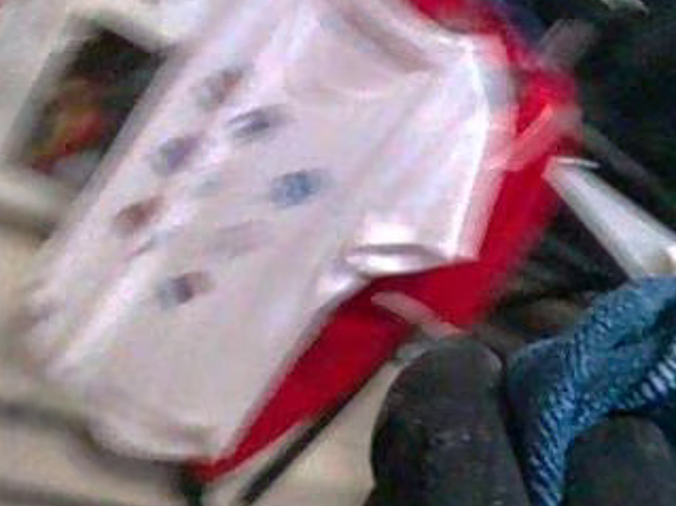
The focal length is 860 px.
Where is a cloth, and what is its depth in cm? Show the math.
Position in the image: (304, 159)
Endpoints: (134, 128), (419, 268)
Size in the image = √((419 − 134)² + (268 − 128)²) = 318 px
Physical size ≈ 33.1 cm
Depth = focal length × physical size ÷ size in the image = 860 × 33.1 ÷ 318 = 89.5 cm
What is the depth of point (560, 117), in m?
0.869
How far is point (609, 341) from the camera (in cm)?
8.2
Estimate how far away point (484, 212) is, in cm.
86.6
